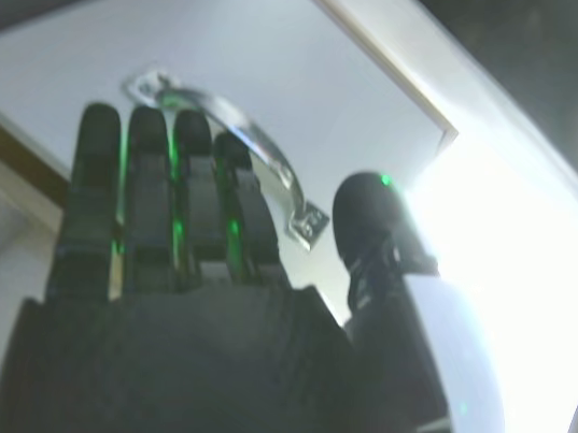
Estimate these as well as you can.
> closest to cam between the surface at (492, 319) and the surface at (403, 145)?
the surface at (403, 145)
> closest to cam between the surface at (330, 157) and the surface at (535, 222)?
the surface at (330, 157)
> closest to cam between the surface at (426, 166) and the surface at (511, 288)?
the surface at (426, 166)
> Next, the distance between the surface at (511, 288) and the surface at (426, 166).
Roughly 36 cm in a straight line.
